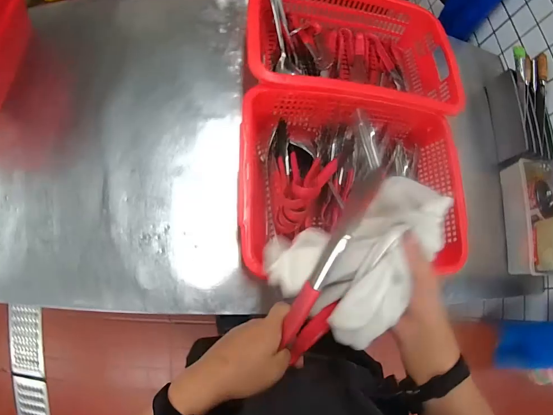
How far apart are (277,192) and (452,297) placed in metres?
0.478

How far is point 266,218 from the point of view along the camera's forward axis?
1.849ft

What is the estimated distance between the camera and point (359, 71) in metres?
0.727

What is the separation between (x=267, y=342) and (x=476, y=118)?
0.907m

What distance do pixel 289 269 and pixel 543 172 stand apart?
0.805 metres

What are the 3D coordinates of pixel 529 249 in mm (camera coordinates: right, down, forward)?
(632, 87, 688)

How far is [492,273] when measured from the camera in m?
0.723

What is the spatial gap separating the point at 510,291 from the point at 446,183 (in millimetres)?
399

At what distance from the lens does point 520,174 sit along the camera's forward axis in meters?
0.741

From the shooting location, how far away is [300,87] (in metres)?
0.598

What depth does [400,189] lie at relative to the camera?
374 millimetres

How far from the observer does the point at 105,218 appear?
2.037 ft

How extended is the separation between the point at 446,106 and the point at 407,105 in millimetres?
107

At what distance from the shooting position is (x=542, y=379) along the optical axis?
1.241m

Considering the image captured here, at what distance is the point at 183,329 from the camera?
4.257 feet

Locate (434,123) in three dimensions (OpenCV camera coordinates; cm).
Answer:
(34.9, -19.3, 69.6)

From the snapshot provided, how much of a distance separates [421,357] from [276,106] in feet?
1.617

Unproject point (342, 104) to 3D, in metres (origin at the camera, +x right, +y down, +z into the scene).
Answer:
(0.128, -0.202, 0.640)
